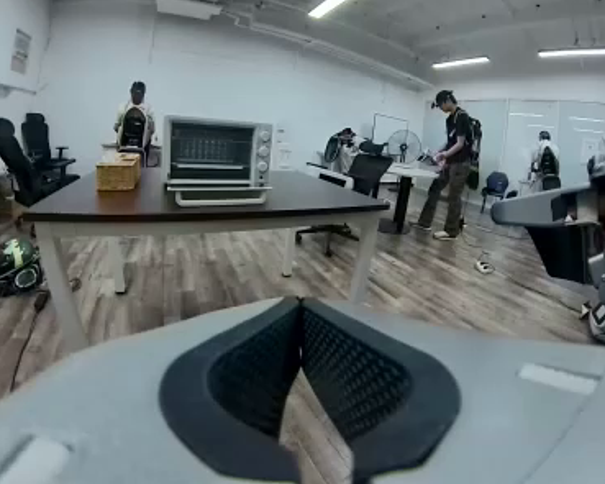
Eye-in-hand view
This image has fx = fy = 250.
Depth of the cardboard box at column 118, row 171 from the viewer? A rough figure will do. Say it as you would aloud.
seventy centimetres
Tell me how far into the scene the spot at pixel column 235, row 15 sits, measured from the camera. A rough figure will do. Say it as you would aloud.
two hundred seventy-two centimetres
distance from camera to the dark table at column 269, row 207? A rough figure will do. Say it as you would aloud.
seventy-six centimetres
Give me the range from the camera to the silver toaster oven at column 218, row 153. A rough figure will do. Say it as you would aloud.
eighty-seven centimetres
